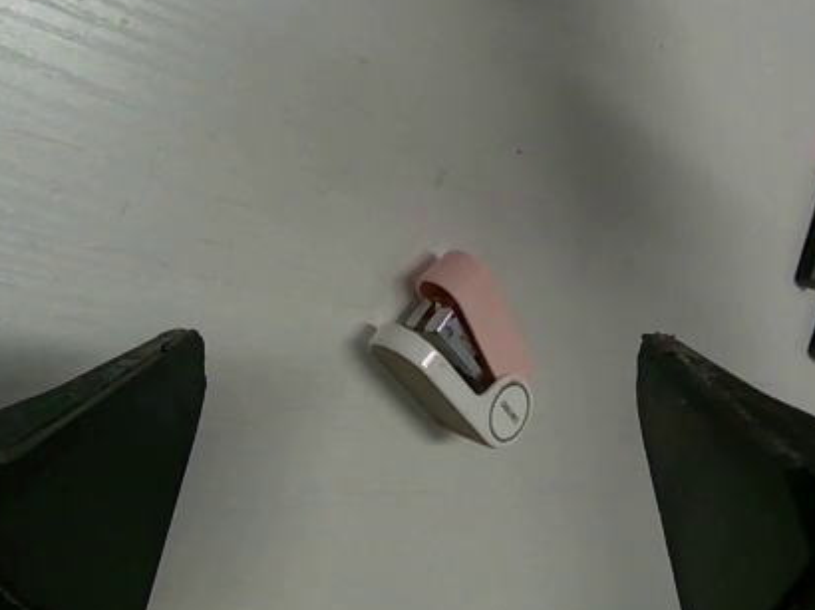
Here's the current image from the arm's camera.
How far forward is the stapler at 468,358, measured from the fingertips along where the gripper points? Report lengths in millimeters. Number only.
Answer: 56
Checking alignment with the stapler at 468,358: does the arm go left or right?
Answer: right
